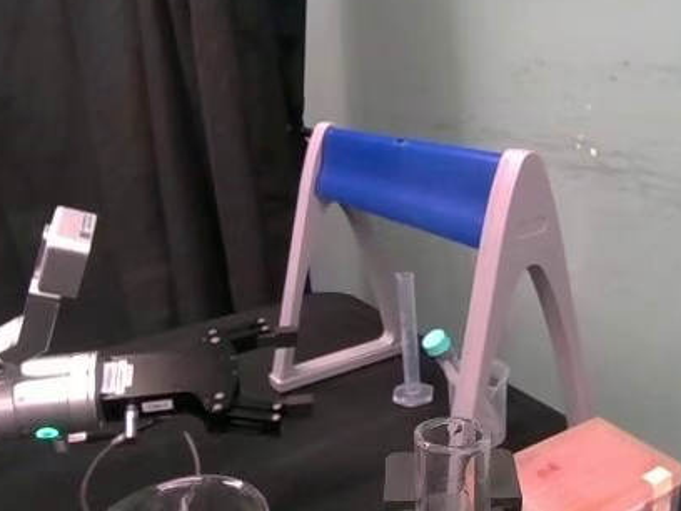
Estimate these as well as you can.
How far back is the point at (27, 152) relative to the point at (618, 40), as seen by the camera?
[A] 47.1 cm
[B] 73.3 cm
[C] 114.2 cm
A
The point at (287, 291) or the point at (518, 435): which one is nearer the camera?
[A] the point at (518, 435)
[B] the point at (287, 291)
A
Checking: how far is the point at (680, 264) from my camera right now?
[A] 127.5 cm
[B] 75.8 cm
B
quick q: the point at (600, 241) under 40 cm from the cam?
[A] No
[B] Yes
A
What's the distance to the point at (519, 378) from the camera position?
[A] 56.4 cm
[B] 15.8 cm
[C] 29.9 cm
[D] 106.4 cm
D
